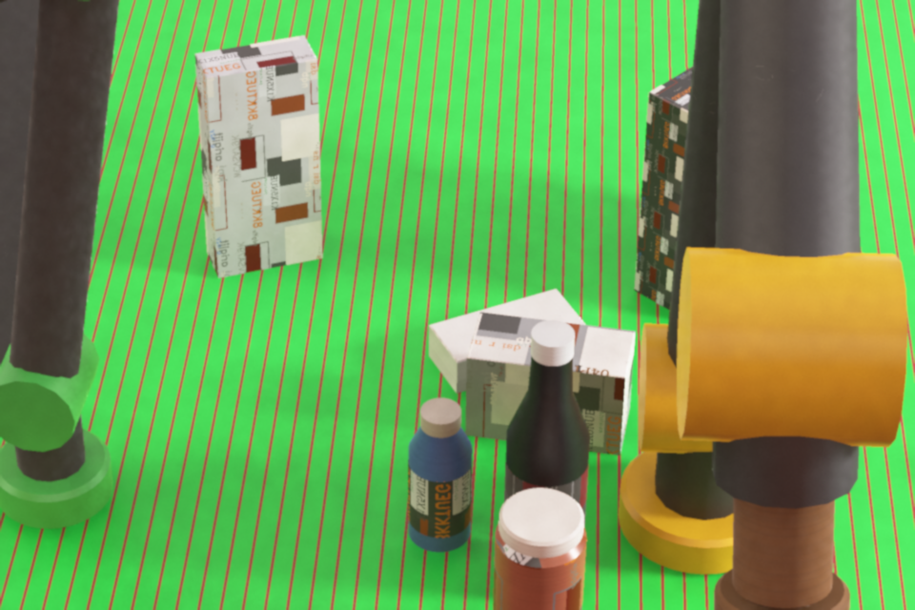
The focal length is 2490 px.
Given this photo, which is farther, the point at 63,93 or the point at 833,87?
the point at 63,93

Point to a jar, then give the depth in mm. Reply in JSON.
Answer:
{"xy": [539, 552], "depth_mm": 1698}

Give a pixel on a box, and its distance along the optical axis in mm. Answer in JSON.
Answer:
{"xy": [260, 154], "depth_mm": 2081}

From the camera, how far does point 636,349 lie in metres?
2.076

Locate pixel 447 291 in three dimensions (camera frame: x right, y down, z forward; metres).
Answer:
(-0.009, -0.012, 2.135)

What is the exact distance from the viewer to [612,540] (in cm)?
189.3

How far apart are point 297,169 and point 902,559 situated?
604 millimetres

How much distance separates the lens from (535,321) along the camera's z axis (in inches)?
77.65

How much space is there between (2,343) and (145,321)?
108.5 cm

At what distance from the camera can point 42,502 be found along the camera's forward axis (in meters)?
1.874

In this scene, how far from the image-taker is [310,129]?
2.081 m

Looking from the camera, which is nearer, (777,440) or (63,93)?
(777,440)

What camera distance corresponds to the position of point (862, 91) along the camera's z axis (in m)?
2.391

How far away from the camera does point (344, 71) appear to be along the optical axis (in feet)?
7.891

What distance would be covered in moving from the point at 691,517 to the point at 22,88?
1970mm

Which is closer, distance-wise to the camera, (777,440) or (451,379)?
(777,440)

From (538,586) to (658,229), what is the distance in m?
0.461

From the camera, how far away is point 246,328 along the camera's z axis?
2091 millimetres

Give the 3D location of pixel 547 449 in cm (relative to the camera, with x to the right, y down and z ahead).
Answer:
(6.4, 10.2, 175.2)
